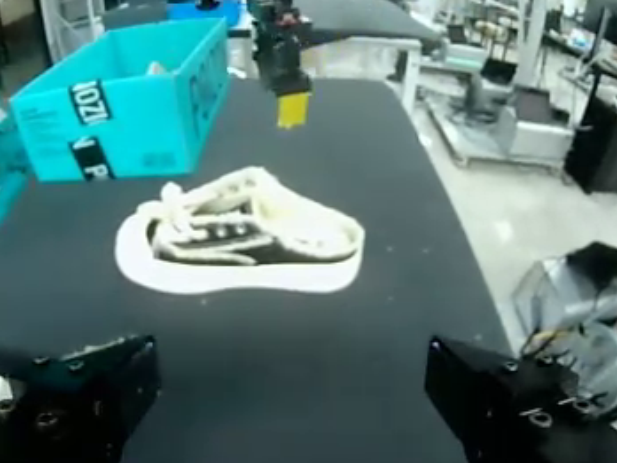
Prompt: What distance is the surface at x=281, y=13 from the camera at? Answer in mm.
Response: 245 mm.

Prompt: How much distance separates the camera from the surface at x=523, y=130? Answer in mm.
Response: 1714 mm.

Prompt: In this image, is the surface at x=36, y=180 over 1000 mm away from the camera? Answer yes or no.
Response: No.

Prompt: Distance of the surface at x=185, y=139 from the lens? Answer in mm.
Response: 484 mm.

